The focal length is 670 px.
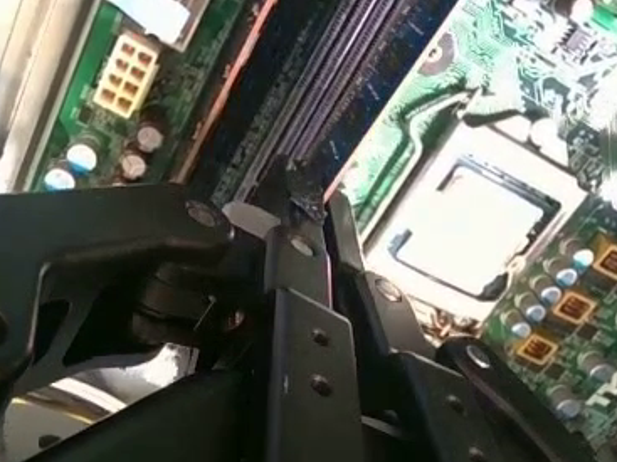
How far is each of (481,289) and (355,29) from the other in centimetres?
8.9

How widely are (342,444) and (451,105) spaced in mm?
126

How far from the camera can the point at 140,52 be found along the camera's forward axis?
0.525 feet

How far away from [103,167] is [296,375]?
0.115 meters

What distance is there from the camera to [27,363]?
6.8 centimetres

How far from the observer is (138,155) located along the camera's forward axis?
170mm

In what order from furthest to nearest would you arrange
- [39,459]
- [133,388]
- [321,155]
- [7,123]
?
[133,388], [7,123], [321,155], [39,459]

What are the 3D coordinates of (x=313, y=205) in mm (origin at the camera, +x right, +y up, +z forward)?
(1, 5, 146)

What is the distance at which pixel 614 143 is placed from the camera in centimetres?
19.1

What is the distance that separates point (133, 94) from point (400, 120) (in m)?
0.071

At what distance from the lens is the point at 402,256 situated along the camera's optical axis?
0.651 ft

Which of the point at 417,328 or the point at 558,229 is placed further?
the point at 558,229

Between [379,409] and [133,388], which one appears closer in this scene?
[379,409]

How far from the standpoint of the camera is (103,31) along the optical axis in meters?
0.168

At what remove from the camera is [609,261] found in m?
0.202

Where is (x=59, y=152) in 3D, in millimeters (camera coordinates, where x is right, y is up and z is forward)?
(-68, 22, 179)

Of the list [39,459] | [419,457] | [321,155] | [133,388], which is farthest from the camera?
[133,388]

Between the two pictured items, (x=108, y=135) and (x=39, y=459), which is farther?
(x=108, y=135)

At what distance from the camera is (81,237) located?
3.50 inches

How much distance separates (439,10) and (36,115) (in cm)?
11.4

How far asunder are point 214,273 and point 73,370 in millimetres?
26

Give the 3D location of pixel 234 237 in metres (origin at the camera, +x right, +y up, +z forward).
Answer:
(-0.013, -0.001, 0.119)

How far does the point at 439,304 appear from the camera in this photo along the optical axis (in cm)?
20.7
